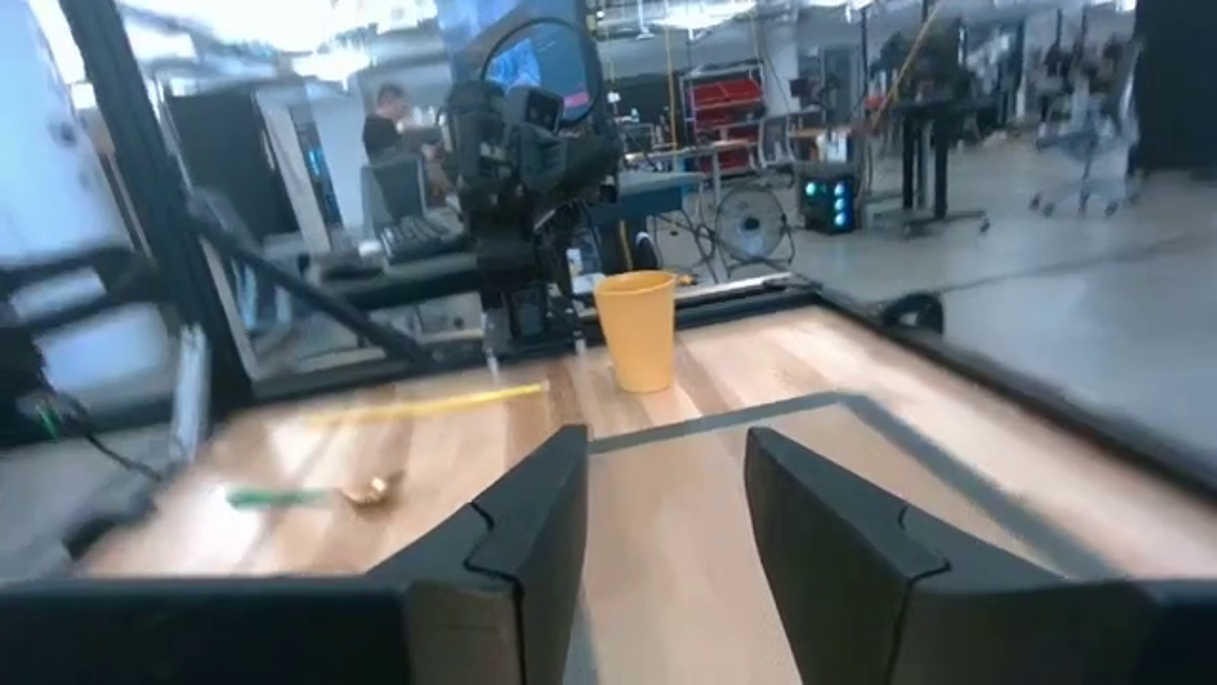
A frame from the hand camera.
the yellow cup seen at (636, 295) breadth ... 6.7 centimetres.
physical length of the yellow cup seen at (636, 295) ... 11.8 centimetres.
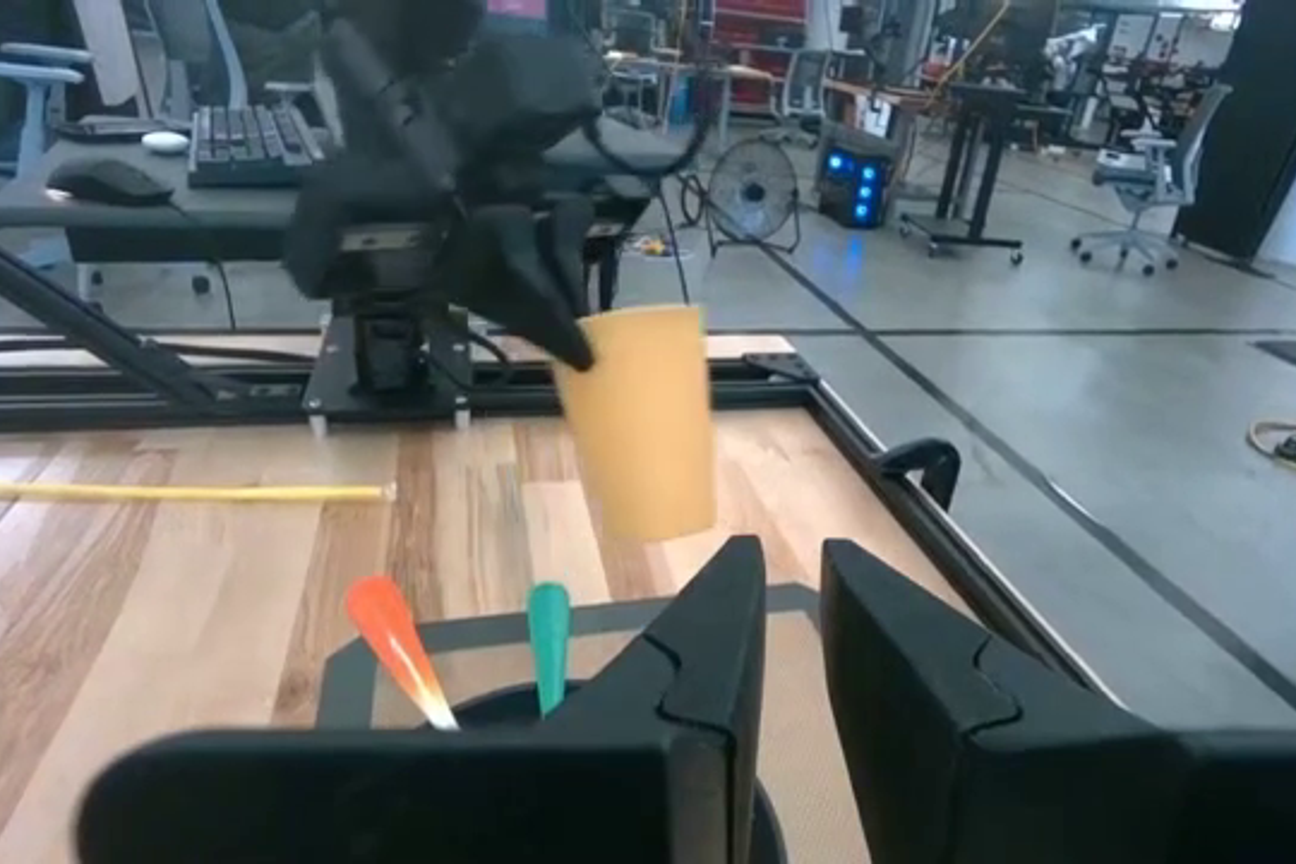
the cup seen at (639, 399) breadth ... 6.6 centimetres.
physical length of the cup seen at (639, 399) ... 10.9 centimetres.
